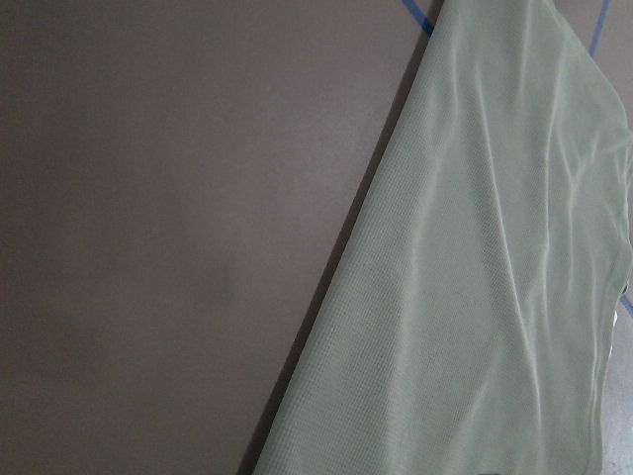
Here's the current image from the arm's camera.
the point at (533, 243) depth (m) = 0.38
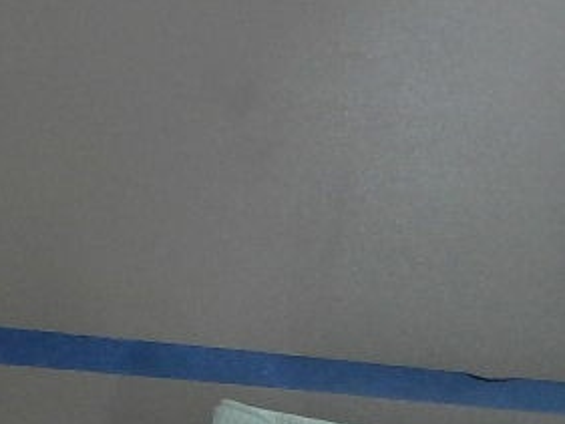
the point at (298, 195) depth (m) = 0.30
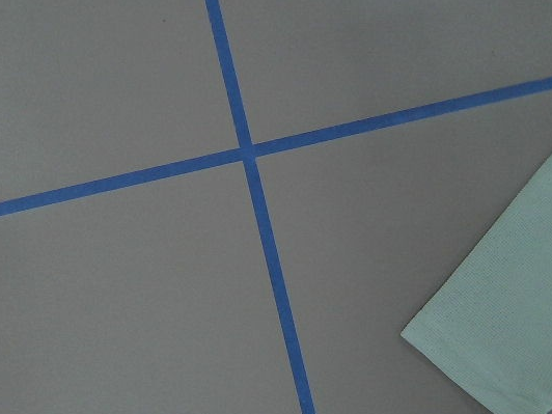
the point at (43, 129) depth (m) = 0.36
